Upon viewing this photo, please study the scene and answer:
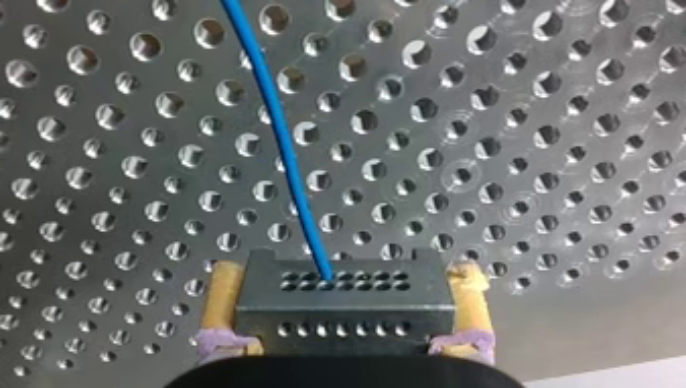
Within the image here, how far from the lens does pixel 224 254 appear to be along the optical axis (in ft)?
0.770

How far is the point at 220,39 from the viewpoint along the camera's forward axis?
185mm

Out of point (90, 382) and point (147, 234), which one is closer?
point (147, 234)

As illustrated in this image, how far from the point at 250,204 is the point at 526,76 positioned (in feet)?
0.340

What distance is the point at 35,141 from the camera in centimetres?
20.1

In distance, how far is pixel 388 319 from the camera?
10.8 centimetres

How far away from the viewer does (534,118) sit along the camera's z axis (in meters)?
0.205

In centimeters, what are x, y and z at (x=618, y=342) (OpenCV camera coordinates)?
(12.4, 6.7, 27.6)

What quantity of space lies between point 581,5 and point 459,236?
9.3 centimetres

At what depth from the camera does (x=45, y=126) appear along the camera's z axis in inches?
7.92

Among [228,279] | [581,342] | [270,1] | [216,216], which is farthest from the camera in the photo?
[581,342]

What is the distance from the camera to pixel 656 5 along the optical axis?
183 millimetres

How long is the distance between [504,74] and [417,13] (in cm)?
3.6

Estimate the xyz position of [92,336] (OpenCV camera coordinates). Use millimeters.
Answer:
(-106, 60, 258)

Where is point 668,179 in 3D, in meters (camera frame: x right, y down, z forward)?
(0.118, -0.005, 0.223)

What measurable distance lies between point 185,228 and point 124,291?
42 millimetres

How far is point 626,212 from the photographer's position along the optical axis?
23.1 cm

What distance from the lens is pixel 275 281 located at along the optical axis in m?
0.115

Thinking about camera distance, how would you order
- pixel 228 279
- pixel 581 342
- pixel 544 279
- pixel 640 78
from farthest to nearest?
pixel 581 342 → pixel 544 279 → pixel 640 78 → pixel 228 279

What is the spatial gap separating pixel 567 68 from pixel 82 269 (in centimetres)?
19.2

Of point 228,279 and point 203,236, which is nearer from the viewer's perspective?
point 228,279

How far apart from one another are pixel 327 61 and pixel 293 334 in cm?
10.3

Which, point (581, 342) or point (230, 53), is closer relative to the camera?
point (230, 53)
